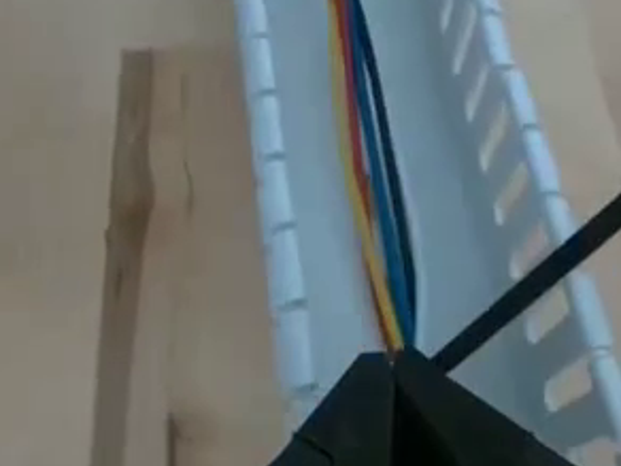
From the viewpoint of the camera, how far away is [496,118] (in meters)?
0.172

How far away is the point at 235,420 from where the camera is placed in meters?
0.147

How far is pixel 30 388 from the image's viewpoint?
0.151m

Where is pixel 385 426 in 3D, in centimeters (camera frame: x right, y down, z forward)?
(0.8, 2.2, 7.7)

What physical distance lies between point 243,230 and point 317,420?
0.095 meters

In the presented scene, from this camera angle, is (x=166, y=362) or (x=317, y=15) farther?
(x=317, y=15)

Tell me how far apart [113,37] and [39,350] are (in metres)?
0.090

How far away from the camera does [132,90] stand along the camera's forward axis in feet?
0.610

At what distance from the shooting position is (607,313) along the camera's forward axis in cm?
15.7

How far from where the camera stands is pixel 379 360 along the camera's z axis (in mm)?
99

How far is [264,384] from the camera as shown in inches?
5.95

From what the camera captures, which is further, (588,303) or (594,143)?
(594,143)

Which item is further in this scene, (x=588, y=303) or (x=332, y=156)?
(x=332, y=156)

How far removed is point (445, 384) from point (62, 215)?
11.5 cm

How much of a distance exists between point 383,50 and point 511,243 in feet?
0.212

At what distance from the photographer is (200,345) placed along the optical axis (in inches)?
6.11

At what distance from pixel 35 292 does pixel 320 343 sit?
0.068m

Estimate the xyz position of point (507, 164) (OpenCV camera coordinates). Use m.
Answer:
(0.049, -0.017, 0.172)

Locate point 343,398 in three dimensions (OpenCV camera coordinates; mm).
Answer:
(4, 20, 84)

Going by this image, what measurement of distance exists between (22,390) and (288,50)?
0.361 ft

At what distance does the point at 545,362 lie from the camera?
5.94 inches
